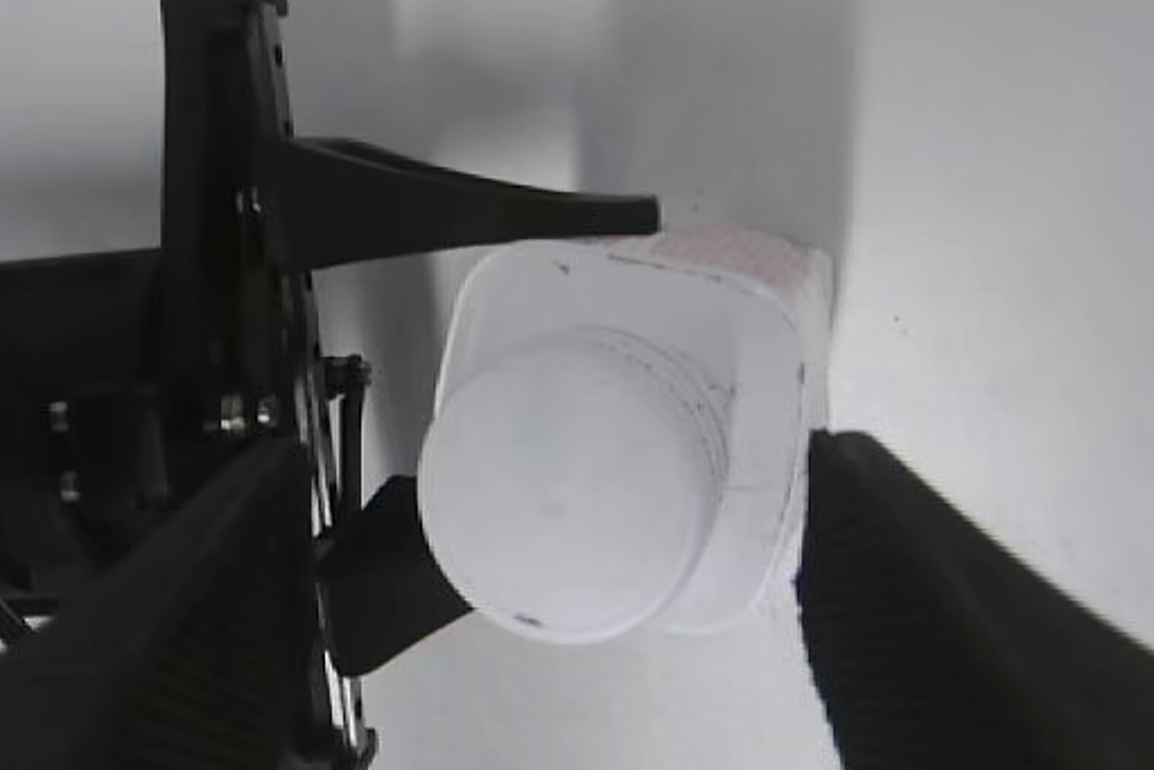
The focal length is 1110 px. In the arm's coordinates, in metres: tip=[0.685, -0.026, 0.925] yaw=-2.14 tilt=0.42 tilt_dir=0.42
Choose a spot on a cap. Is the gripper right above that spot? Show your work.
Cap: pixel (570, 495)
Spot straight below the gripper: (612, 459)
Offset right in the picture ≈ -0.005 m
Offset up in the picture ≈ -0.005 m
Picture right, in the arm's axes = (cos(yaw), sin(yaw)) = (cos(-2.14), sin(-2.14)) = (-0.539, -0.842)
Picture up, in the arm's axes = (-sin(yaw), cos(yaw)) = (0.842, -0.539)
Move = offset right × picture right + offset up × picture up = -0.005 × (-0.539, -0.842) + (-0.005) × (0.842, -0.539) = (-0.002, 0.007) m
Target = tip + move = (0.685, -0.026) + (-0.002, 0.007) = (0.683, -0.019) m
Length of the move = √((-0.002)² + 0.007²) = 0.007 m
Lined up (within 0.02 m)? 0.007 < 0.02, so yes
